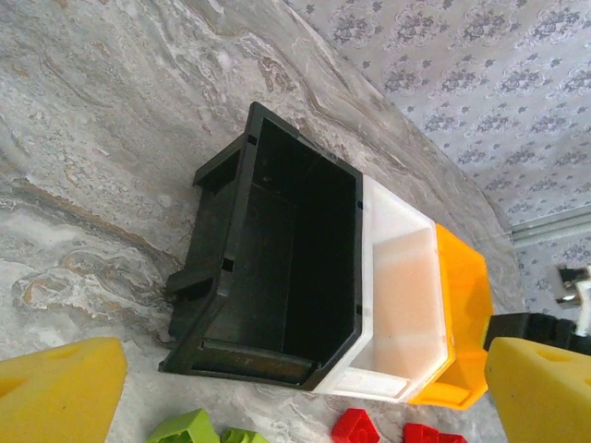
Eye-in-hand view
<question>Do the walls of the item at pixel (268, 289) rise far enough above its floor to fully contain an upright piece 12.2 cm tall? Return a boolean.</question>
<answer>false</answer>
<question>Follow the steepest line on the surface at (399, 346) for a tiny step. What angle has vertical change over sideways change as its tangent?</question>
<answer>86°</answer>
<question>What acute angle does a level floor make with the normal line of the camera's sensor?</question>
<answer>44°</answer>
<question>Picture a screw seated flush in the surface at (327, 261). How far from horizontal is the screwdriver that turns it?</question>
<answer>1°</answer>
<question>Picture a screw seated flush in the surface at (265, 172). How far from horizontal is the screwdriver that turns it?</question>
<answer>1°</answer>
